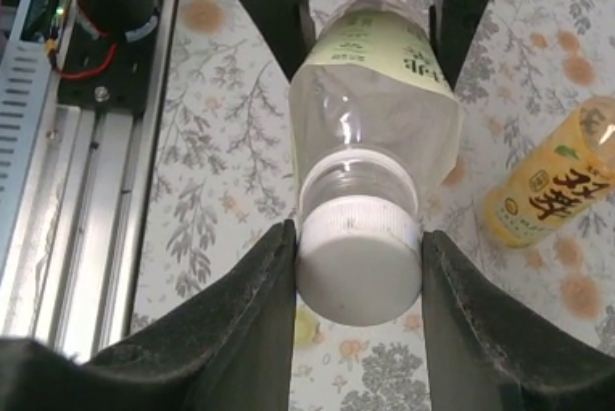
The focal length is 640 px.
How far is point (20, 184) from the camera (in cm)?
48.7
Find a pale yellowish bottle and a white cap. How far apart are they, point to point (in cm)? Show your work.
Pale yellowish bottle: at (599, 147), depth ≈ 42.3 cm
White cap: at (359, 269), depth ≈ 14.0 cm
Offset across the image ≈ 16.0 cm
Depth offset = 42.3 - 14.0 = 28.3 cm
Straight-line distance = √(offset across the image² + depth offset²) = √(16.0² + 28.3²) = 32.5 cm
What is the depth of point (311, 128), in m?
0.18
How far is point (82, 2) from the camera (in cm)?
52.6
